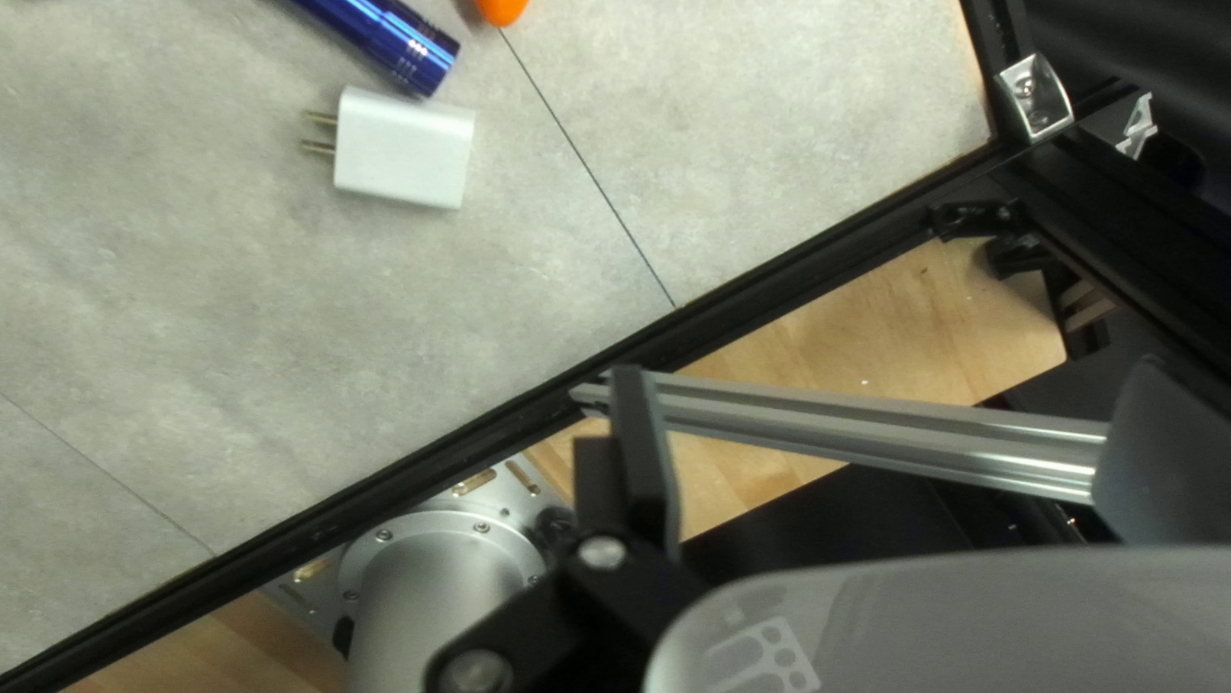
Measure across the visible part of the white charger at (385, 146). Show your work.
Real size ≈ 3.9 cm
Edge pixels: (377, 195), (394, 98)
Size in the image = √((394 − 377)² + (195 − 98)²) = 98 px
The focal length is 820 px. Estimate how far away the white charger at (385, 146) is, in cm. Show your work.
Distance from the camera = focal length × real size ÷ size in the image = 820 × 3.9 ÷ 98 = 32.6 cm
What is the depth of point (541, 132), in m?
0.351
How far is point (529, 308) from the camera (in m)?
0.399
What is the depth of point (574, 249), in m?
0.383
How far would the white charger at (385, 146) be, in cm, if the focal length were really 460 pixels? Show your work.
Distance from the camera = focal length × real size ÷ size in the image = 460 × 3.9 ÷ 98 = 18.3 cm
